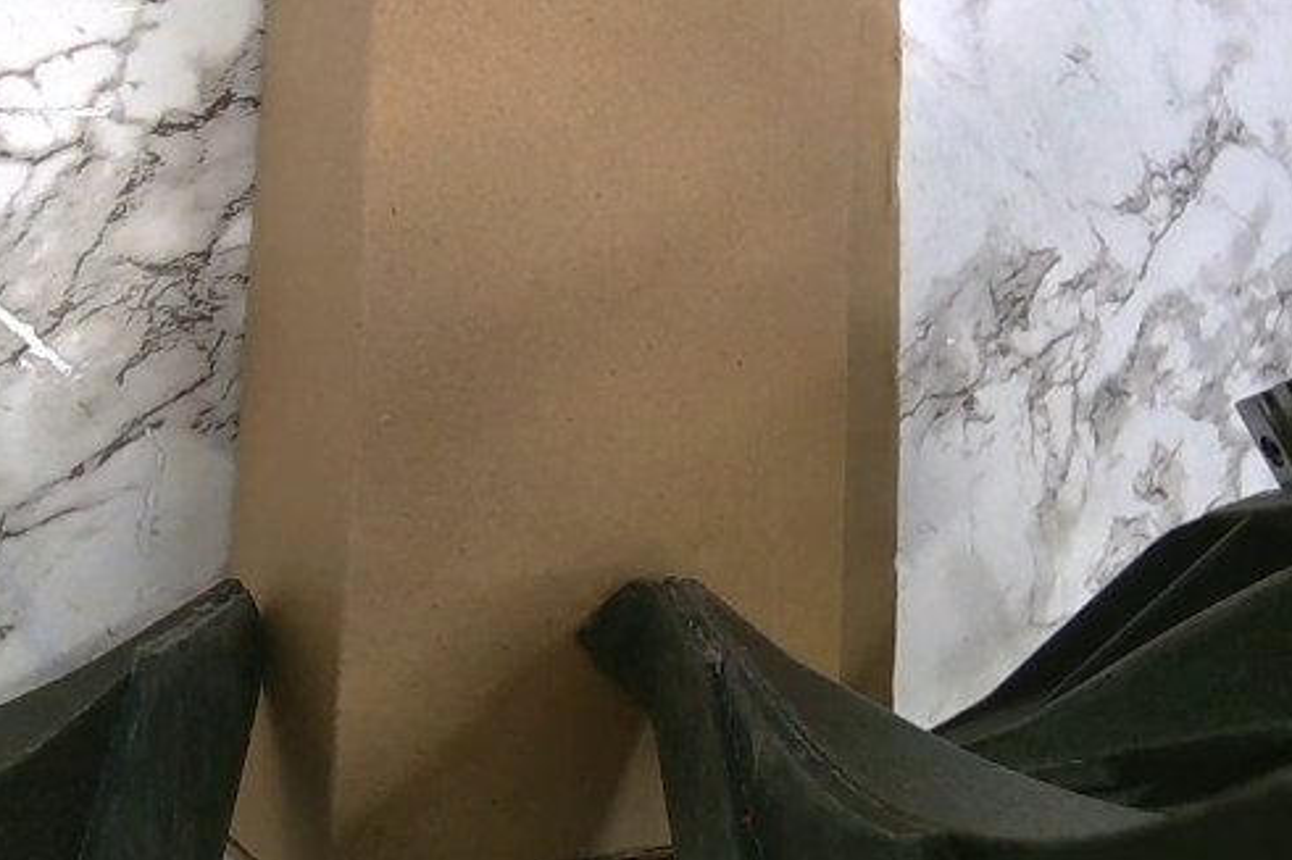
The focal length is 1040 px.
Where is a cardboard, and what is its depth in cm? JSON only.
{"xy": [572, 314], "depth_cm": 14.3}
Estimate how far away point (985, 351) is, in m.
0.286
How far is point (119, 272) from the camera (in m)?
0.163
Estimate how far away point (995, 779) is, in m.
0.076
